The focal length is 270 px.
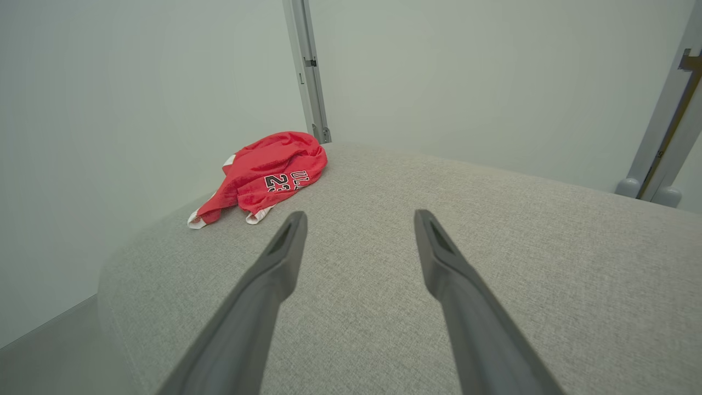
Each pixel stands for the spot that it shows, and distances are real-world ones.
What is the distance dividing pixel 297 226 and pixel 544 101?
74.4 cm

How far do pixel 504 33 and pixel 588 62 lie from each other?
0.185 metres

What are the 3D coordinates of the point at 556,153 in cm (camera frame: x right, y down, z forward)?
(50.3, -10.6, 65.4)

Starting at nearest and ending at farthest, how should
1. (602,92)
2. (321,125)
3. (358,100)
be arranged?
(602,92), (358,100), (321,125)

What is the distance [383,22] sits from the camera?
2.611 ft

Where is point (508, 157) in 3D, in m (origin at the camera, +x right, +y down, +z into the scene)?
(0.427, -0.108, 0.734)

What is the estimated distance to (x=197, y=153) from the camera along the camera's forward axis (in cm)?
76.2

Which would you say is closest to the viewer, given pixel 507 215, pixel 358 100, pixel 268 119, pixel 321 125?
pixel 507 215

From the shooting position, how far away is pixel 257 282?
7.6 centimetres

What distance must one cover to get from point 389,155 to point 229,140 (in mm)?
551

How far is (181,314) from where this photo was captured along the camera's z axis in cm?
26.4

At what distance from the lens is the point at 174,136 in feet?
2.329

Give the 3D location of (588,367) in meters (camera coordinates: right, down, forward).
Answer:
(0.151, 0.109, 0.165)

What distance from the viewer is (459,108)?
0.764 metres

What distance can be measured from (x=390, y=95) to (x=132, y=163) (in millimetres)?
750

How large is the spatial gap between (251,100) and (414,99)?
506 mm

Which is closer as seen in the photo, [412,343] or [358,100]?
[412,343]

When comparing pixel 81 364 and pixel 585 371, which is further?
pixel 81 364

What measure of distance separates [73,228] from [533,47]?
1128 millimetres

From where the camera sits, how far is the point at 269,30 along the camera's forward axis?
2.677 feet

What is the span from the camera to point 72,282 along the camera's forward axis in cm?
62.5

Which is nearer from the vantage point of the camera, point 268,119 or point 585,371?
point 585,371

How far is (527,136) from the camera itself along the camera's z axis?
0.682m
